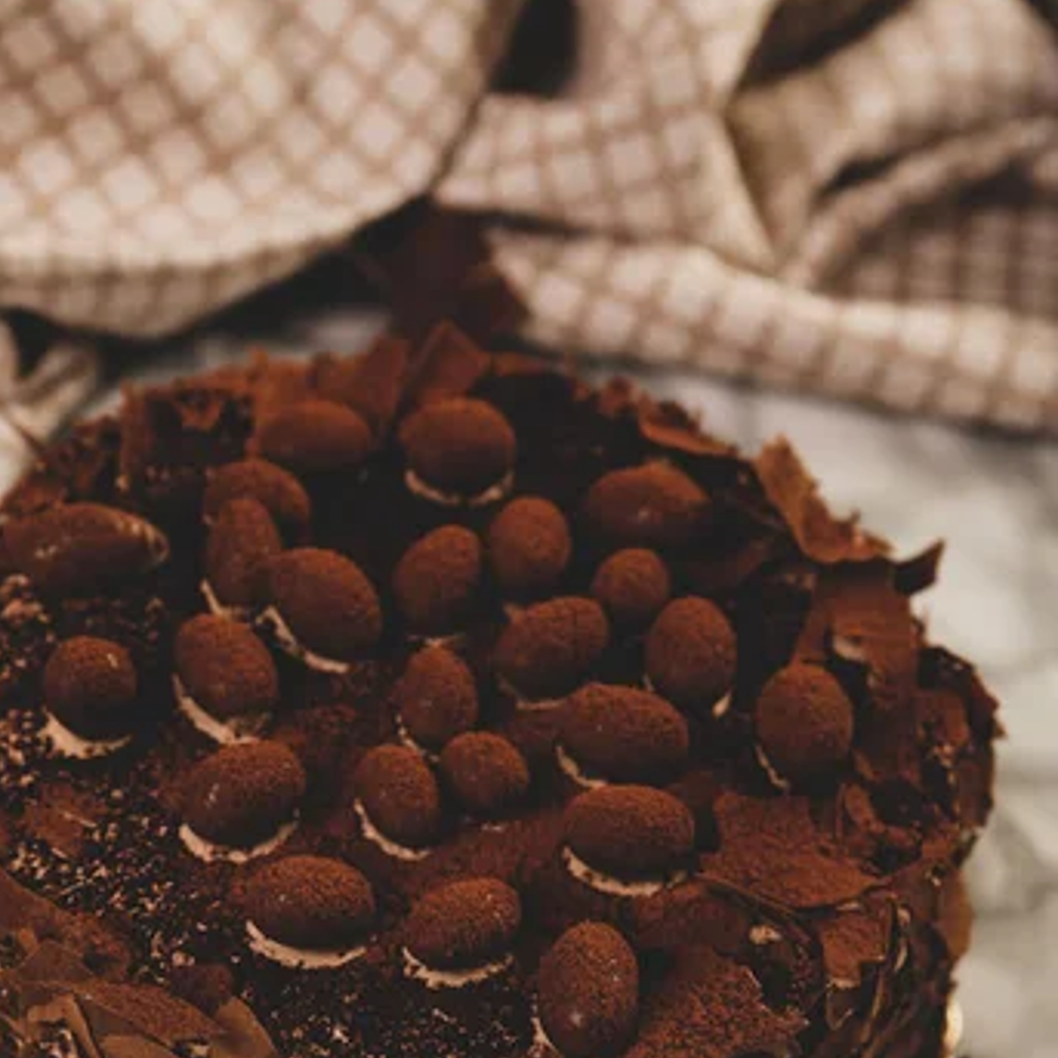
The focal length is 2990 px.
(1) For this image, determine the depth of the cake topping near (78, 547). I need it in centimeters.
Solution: 62.2 centimeters
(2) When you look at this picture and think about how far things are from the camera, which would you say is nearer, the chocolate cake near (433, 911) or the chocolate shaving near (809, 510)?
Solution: The chocolate cake
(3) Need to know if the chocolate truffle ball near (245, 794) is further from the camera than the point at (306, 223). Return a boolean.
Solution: False
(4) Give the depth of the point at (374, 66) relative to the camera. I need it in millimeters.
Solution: 827 millimeters
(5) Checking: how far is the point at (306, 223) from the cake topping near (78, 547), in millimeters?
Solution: 236 millimeters
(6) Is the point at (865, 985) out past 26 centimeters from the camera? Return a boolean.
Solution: True
